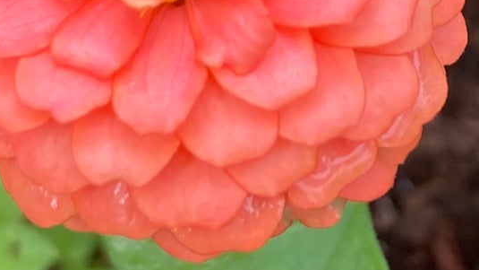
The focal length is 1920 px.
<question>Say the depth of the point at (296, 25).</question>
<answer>approx. 7.6in</answer>
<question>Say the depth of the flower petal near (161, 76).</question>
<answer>approx. 7.6in</answer>
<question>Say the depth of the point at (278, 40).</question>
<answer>approx. 7.6in</answer>
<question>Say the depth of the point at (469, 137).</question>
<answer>approx. 13.1in</answer>
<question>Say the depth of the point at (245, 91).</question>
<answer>approx. 7.5in</answer>
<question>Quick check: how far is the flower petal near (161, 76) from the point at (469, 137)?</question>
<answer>approx. 5.8in</answer>
